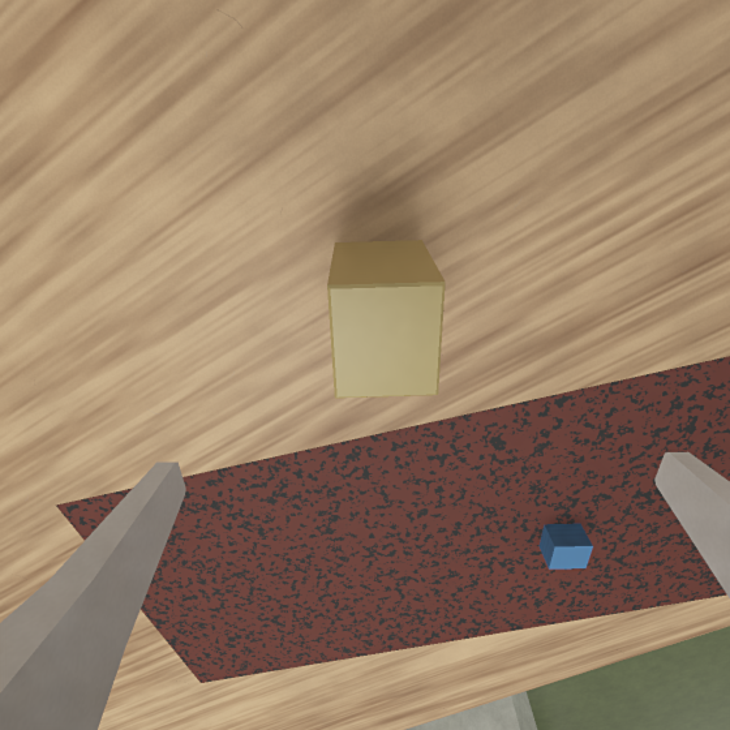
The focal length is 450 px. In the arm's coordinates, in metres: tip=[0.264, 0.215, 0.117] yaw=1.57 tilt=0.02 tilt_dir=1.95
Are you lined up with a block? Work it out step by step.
Block: at (385, 318)
Going straight down, the gripper lands at: (395, 338)
Error right in the image ~ -0.004 m
Error up in the image ~ 0.007 m
Image right, in the arm's axes = (cos(yaw), sin(yaw)) = (cos(1.57), sin(1.57)) = (0.001, 1.000)
Image up, in the arm's axes = (-sin(yaw), cos(yaw)) = (-1.000, 0.001)
Move = error right * image right + error up * image up = -0.004 * (0.001, 1.000) + 0.007 * (-1.000, 0.001) = (-0.007, -0.004) m
Target = tip + move = (0.264, 0.215) + (-0.007, -0.004) = (0.257, 0.211) m
Length of the move = sqrt((-0.007)**2 + (-0.004)**2) = 0.008 m
Lined up (within 0.02 m)? 0.008 < 0.02, so yes
